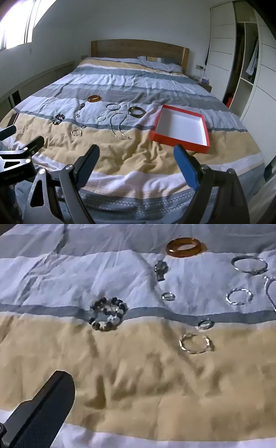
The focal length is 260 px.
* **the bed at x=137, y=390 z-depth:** 297 millimetres
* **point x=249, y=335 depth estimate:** 320 millimetres
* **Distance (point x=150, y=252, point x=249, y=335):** 296 millimetres
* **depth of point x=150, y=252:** 527 millimetres
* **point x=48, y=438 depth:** 90 millimetres
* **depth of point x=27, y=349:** 373 millimetres
